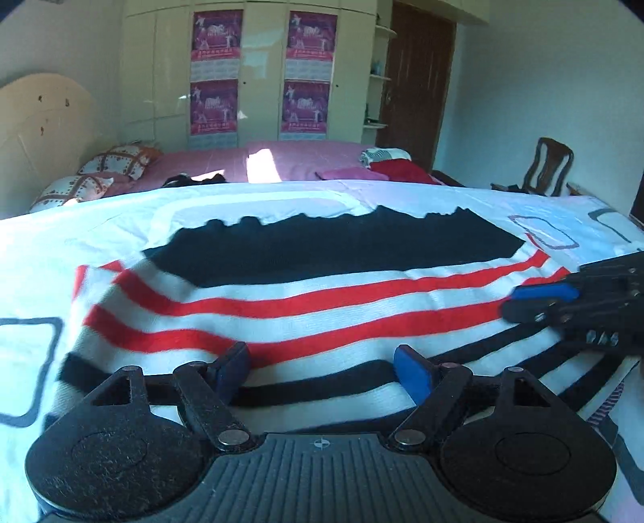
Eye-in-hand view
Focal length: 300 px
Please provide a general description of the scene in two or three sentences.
A striped piece of fabric lies spread on a light patterned cloth in what appears to be a bedroom, with a black gripper in front of it and part of another black device at the right. Behind it are a bed with pillows, tall cupboards with posters on them, a chair and a doorway.
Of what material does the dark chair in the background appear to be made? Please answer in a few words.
It appears to be wood.
How far back from the lens is the pink bed at x=281, y=160? (in m) Number only.
1.4
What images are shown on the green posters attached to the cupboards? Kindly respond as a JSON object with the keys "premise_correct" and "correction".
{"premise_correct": false, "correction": "The posters on the cupboards are not green; they are mainly purple, with pale figures resembling animals."}
